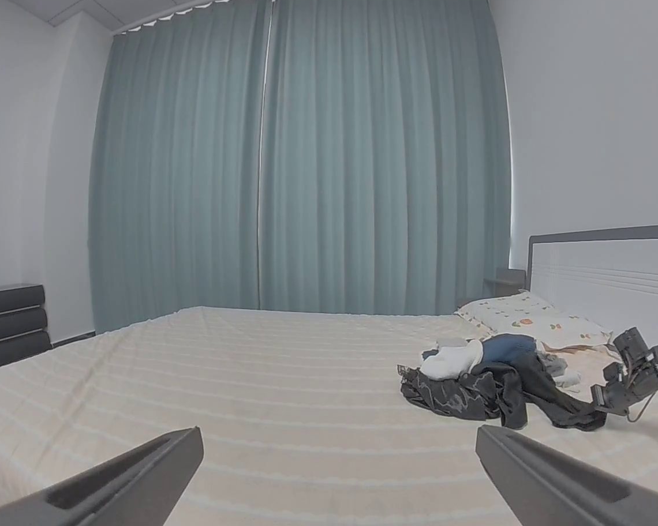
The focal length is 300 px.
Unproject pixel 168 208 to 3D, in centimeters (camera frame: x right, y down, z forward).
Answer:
(-121.9, -42.7, 211.4)

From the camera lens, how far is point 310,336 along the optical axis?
3.875ft

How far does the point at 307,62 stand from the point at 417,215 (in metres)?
1.349

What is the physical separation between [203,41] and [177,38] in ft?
0.959

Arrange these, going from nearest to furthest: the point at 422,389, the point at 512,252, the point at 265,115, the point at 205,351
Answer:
the point at 422,389
the point at 205,351
the point at 512,252
the point at 265,115

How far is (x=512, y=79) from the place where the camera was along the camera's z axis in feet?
5.386

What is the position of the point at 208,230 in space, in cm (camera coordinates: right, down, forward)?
(-86.5, -23.8, 207.7)

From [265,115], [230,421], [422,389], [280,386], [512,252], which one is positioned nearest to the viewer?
[230,421]

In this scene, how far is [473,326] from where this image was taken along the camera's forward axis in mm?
1274

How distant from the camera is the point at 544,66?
1.243 metres

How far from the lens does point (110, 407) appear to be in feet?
1.729

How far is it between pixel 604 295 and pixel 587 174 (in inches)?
20.63

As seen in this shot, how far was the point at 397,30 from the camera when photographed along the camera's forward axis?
1.852 metres

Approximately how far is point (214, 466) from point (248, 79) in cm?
235.8

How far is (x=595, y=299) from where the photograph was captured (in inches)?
36.18

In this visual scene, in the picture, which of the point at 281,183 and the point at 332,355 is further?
the point at 281,183

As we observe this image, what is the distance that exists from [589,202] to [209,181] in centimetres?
224.7

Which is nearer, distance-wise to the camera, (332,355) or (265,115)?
(332,355)

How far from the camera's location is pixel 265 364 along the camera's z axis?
2.834 feet

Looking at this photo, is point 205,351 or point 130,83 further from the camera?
point 130,83

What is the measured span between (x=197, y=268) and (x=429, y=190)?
171.2cm

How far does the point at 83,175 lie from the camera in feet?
6.916

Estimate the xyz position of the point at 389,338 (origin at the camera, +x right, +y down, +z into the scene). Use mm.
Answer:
(242, 300, 1148)
